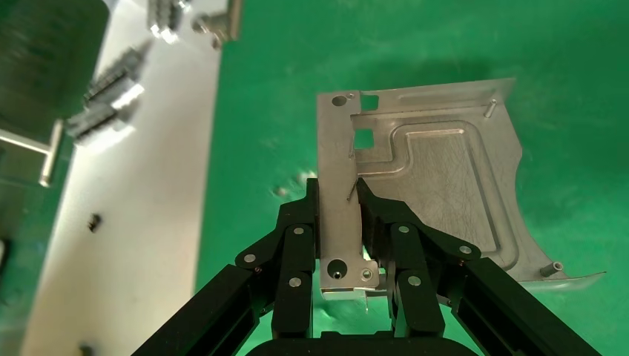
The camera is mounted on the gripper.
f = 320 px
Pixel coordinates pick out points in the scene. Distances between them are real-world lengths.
What is the direct line distance between pixel (92, 142) and pixel (236, 15)?
Answer:
~44.2 cm
Tell me how far into the scene pixel (172, 145) sits, measured from the camera.
Answer:
~49.9 cm
If I drew a straight line from pixel (153, 146) to pixel (172, 145), how long would it be?
Answer:
~4.2 cm
Does the gap between the lens and pixel (153, 146) exceed 90 cm?
Answer:
No
Which object has the greater depth, pixel (236, 15) or pixel (122, 135)?
Answer:
Pixel (122, 135)
Work out how far pixel (172, 34) is from the camera's viewpoint.
Answer:
~58.7 cm
Is pixel (190, 44) out past 100 cm from the camera?
Answer:
No
